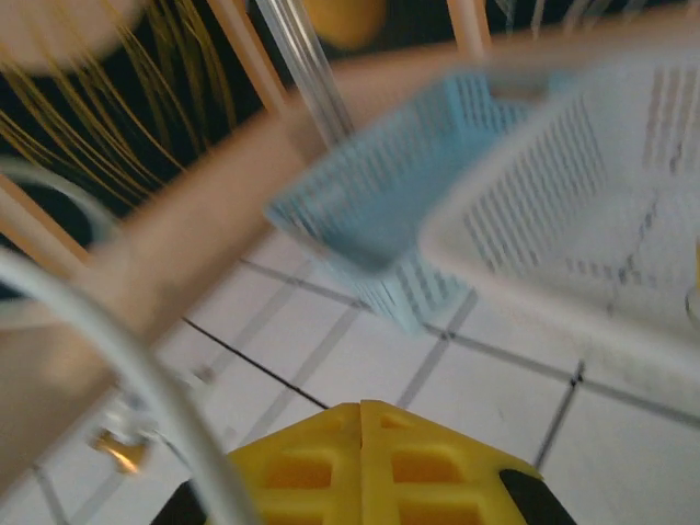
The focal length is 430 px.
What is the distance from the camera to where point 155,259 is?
21.83 inches

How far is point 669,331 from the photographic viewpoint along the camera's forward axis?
0.918 ft

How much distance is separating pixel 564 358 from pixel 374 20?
1.516 feet

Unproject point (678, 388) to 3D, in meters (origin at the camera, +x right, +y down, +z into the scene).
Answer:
(0.170, 0.065, 0.220)

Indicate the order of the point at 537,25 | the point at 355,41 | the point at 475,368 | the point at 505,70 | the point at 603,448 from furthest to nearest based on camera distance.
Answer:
the point at 355,41, the point at 505,70, the point at 537,25, the point at 475,368, the point at 603,448

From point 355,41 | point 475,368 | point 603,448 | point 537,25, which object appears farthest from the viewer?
point 355,41

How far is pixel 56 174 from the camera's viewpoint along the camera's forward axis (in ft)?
1.523

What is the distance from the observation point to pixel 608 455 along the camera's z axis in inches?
9.73

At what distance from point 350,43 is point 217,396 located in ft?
1.582

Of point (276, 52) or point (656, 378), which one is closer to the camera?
point (656, 378)

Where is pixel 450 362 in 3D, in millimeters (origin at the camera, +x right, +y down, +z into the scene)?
(78, 77, 333)

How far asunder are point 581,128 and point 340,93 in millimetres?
405

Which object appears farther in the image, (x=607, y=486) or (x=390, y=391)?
(x=390, y=391)

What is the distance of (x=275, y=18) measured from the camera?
0.595 m

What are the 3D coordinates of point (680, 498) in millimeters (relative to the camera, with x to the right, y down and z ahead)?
(171, 122, 221)

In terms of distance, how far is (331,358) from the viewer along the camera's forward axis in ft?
1.259

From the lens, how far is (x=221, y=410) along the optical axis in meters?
0.390

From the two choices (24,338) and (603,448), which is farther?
(24,338)

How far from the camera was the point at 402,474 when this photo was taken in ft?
0.239

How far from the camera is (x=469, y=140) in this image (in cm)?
54.4

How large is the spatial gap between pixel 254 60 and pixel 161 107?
152 millimetres

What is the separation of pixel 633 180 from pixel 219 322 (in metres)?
0.436

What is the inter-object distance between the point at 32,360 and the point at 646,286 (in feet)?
1.974
